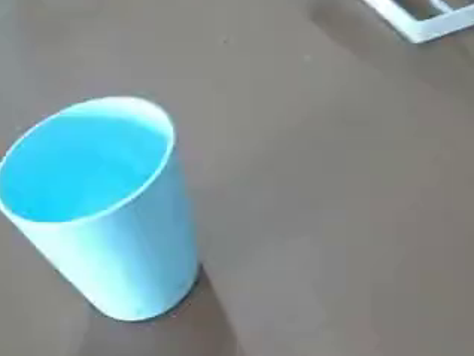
### Looking at this image, is the cup too wide for a gripper whose fingers open to 20 centimeters? True or false?
false

### Please say which way the cup must be moved horizontally for it to be centred in this photo.
right

